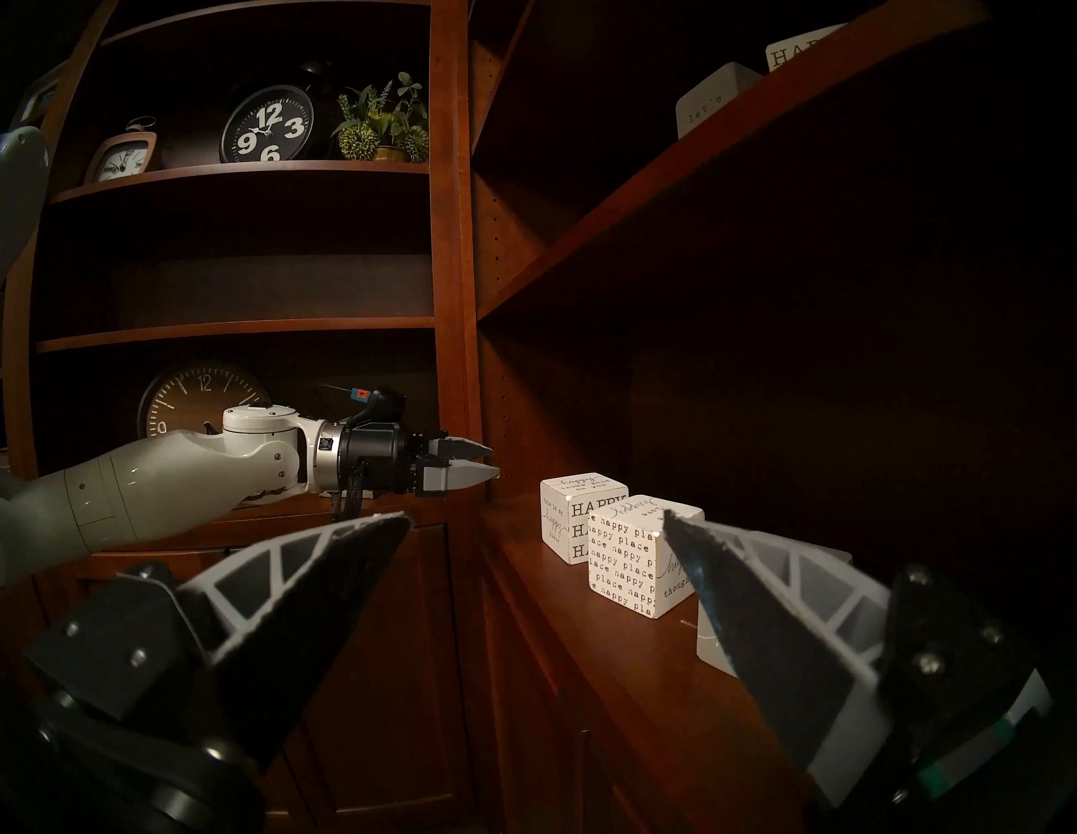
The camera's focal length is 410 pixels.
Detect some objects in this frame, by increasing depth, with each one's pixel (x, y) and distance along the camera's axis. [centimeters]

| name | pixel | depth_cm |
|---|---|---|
| white cube with text | [712, 93] | 30.6 |
| white cube with text | [631, 563] | 33.4 |
| white cube with text | [567, 503] | 42.5 |
| round brown clock | [194, 396] | 63.3 |
| round black clock | [276, 122] | 67.8 |
| green potted plant | [369, 130] | 68.0 |

